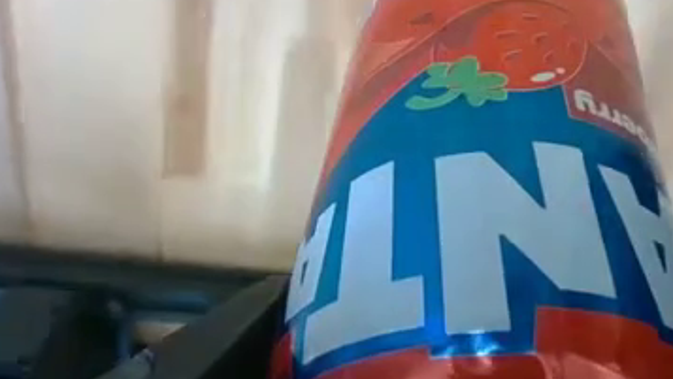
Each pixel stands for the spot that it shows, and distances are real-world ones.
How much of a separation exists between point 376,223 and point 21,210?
24.4cm

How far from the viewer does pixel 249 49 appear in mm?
238

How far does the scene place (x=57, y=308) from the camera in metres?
0.246

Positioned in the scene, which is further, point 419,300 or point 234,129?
point 234,129

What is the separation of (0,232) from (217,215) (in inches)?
3.67

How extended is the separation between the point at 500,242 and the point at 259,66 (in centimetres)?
18.6

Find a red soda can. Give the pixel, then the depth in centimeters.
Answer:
[485,229], 7.1 centimeters

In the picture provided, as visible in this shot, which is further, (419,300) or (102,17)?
(102,17)

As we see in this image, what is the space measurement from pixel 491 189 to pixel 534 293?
15 mm

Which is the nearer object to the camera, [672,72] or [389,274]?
[389,274]

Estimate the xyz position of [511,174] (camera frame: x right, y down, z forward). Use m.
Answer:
(0.022, -0.002, 0.075)

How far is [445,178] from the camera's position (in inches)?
3.03

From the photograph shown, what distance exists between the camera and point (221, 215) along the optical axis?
0.913 feet

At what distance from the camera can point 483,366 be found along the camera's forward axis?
0.062 m

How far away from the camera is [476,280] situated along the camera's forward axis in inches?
2.64

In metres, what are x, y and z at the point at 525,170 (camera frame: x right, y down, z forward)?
(0.024, -0.002, 0.075)

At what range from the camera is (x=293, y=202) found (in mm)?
274

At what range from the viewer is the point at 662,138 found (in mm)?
251
